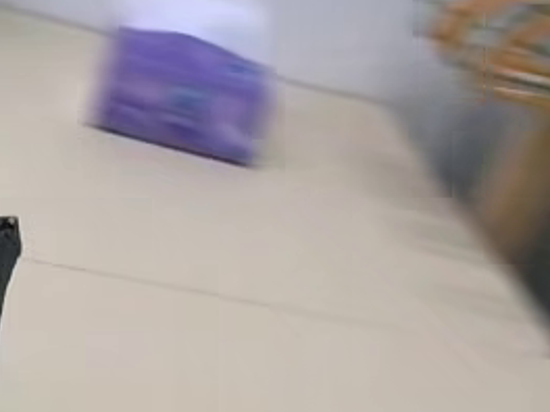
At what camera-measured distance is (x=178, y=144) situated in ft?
1.861

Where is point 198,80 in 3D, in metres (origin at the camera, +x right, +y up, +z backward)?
(-0.051, 0.086, -0.556)

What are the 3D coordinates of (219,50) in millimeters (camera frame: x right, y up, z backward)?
(-39, 109, -576)

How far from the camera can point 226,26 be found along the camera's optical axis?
1.981 feet

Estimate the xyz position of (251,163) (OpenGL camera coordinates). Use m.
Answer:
(-0.017, 0.031, -0.593)

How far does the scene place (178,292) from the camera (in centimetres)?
42.0

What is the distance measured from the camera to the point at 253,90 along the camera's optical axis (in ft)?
1.857

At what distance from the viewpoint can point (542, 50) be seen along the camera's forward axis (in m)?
0.467

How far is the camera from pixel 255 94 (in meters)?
0.565

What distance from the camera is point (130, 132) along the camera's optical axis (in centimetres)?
55.9

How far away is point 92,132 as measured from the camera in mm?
566

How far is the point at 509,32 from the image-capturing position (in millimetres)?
476
